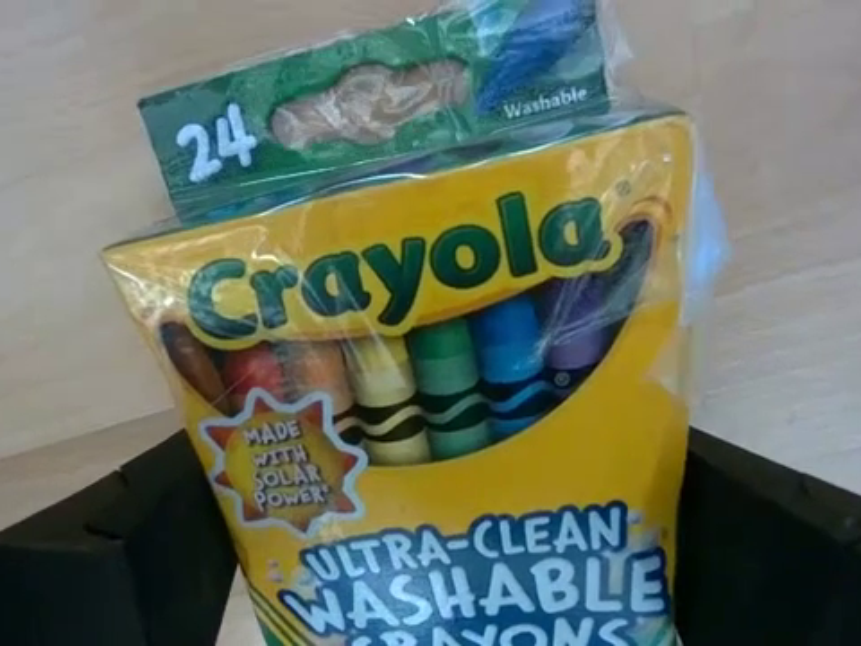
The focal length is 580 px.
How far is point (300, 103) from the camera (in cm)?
8.4
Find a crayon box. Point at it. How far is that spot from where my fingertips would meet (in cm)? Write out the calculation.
Where the fingertips would meet: at (428, 430), depth ≈ 11.0 cm
Crayon box: at (415, 289), depth ≈ 6.9 cm
Forward = object depth - fingertip depth = 6.9 - 11.0 = -4.1 cm
Right of the fingertips ≈ -0.5 cm
Down from the fingertips ≈ -2.4 cm
Distance = √(forward² + right² + down²) = √((-4.1)² + (-0.5)² + (-2.4)²) = 4.8 cm
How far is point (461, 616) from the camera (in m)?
0.079
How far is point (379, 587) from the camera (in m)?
0.080
